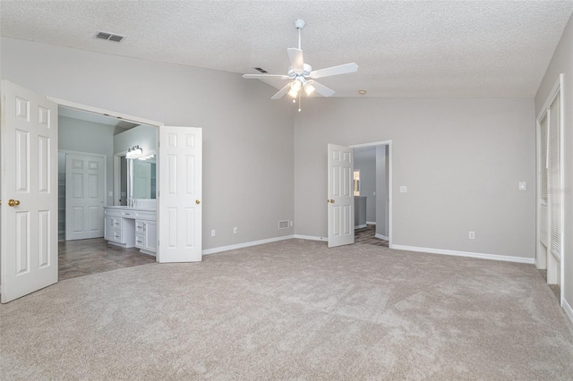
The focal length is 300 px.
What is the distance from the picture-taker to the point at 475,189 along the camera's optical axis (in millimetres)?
4965

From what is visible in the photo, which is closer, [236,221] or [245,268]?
[245,268]

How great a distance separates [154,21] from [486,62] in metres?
3.81

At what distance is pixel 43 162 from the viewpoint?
10.7 ft

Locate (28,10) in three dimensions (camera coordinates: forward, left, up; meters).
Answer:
(2.86, 2.43, 1.70)

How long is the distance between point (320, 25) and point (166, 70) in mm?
2653

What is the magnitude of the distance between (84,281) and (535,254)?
613 cm

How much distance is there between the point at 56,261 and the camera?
3488 millimetres

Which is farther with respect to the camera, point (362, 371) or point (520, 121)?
point (520, 121)

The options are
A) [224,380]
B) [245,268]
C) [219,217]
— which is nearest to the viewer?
[224,380]

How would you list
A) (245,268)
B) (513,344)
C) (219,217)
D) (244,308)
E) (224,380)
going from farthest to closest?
1. (219,217)
2. (245,268)
3. (244,308)
4. (513,344)
5. (224,380)

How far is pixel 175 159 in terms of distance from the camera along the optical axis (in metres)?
4.57

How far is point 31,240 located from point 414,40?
453cm

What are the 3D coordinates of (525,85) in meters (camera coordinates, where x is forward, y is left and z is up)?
(4.18, -3.29, 1.45)

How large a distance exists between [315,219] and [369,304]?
388cm

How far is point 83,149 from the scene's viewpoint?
718cm

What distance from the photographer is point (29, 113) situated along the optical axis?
3.07 m

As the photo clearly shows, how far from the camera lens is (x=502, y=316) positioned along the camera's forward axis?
254 centimetres

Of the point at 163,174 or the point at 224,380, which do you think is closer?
the point at 224,380

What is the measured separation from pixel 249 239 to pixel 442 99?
4.27 meters

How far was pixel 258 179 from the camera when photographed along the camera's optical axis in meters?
6.05

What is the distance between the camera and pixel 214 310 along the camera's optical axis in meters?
2.64

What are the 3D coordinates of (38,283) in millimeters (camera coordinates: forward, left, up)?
(3170, 2595, -968)
